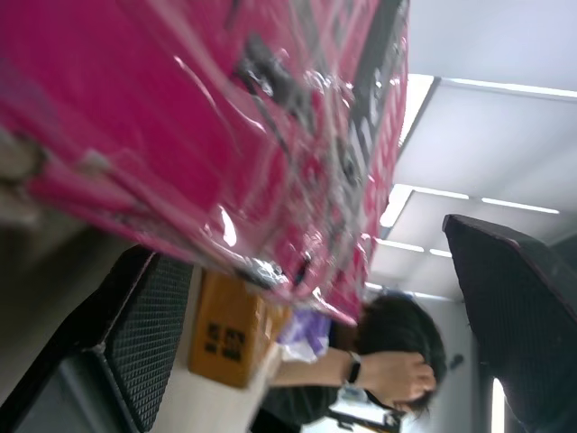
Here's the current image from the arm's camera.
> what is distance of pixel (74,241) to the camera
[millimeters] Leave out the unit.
76
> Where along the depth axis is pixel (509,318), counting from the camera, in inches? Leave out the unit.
2.8
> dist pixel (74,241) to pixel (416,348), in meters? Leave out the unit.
0.887
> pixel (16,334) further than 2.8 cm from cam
yes
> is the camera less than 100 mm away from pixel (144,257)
yes
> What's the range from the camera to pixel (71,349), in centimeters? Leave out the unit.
5.5
